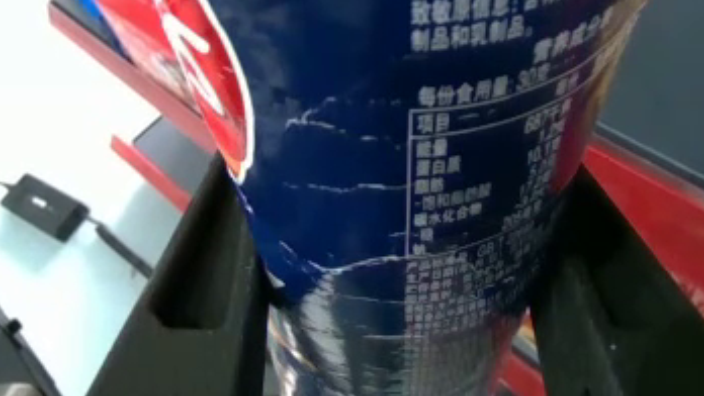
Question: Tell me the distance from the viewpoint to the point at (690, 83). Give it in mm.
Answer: Around 304 mm.

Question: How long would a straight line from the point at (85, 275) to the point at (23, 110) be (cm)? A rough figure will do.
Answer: Around 51 cm.

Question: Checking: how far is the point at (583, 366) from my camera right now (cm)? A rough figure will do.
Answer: Around 9 cm.

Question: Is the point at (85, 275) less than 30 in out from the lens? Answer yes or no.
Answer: No.

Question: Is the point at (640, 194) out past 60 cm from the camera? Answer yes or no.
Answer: No.

